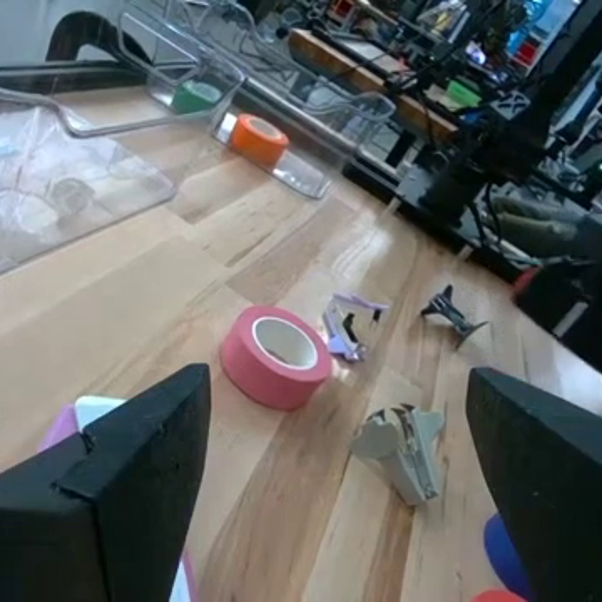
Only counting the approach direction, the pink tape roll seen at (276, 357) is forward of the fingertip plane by 19.7 cm.
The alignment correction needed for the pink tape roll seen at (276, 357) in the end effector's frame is 2.1 cm to the left and 8.3 cm down.
